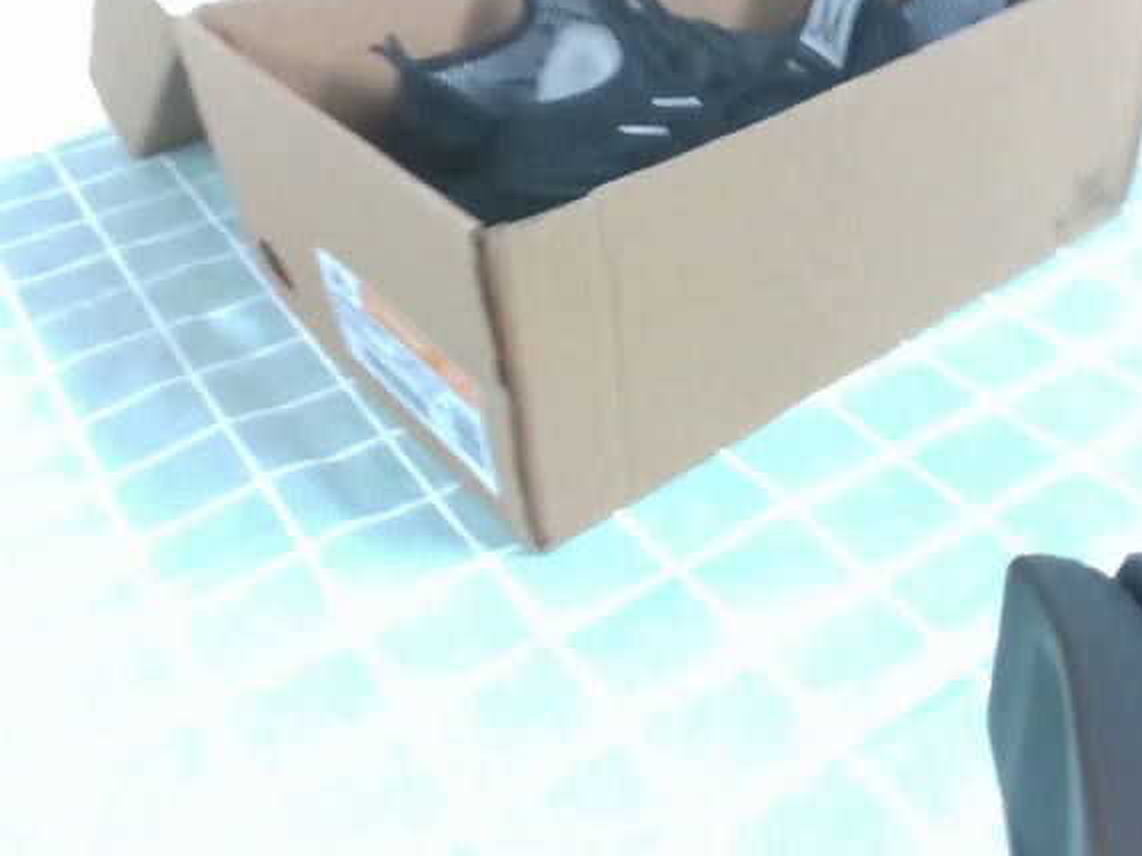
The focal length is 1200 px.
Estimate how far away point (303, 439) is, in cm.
44.7
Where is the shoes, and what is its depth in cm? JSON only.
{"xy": [601, 87], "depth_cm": 47.3}
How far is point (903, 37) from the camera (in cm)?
47.7
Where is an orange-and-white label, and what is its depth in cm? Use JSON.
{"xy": [411, 367], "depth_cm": 40.0}
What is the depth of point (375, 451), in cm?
44.0
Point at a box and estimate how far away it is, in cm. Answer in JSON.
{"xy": [801, 277], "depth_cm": 40.3}
